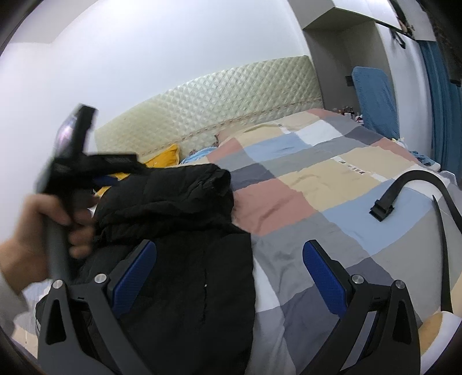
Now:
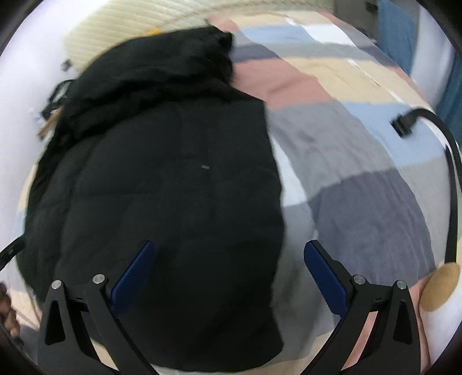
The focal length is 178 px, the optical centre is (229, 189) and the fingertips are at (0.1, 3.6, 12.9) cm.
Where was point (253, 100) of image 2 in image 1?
[242, 233]
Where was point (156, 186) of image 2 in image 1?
[167, 295]
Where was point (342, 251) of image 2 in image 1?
[306, 339]
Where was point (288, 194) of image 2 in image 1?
[263, 303]
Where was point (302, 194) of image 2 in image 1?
[276, 301]
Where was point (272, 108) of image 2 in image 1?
[260, 235]
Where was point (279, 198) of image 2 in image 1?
[254, 308]
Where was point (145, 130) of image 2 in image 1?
[164, 252]
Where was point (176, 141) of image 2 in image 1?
[186, 264]
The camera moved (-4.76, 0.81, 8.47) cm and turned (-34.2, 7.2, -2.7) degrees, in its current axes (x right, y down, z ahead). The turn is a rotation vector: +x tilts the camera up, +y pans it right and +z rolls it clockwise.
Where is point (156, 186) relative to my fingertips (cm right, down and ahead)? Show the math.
Match in image 1: (167, 295)
Lens distortion: too large to triangulate
Depth ≈ 16.6 cm
Right of the camera ≈ -7.2 cm
Down from the camera ≈ -0.4 cm
Offset = (right, down, depth) − fingertips = (-7.2, -0.4, 16.6) − (0.1, 3.6, 12.9) = (-7.3, -4.0, 3.7) cm
Between the fingers? no
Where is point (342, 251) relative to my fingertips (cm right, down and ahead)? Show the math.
Match in image 1: (306, 339)
Lens distortion: large, but it mostly cancels out here
With the camera's turn undone = (306, 339) rotated by (34.2, -7.2, 2.7) degrees = (263, 207)
Shift in x = 263 − 342 = -79 px
Pixels from centre = 263 − 229 = 34 px
Depth = (focal length × move right − pixels from centre × move ahead) ÷ shift = (178 × (-4.76) − 34 × 8.47) ÷ (-79) = (-847.28 − 287.98) ÷ (-79) = -1135.26 ÷ (-79) = 14.4 cm
Right of the camera ≈ 11.4 cm
Down from the camera ≈ 6.2 cm
Offset = (right, down, depth) − fingertips = (11.4, 6.2, 14.4) − (0.1, 3.6, 12.9) = (11.3, 2.6, 1.5) cm
Between the fingers? no
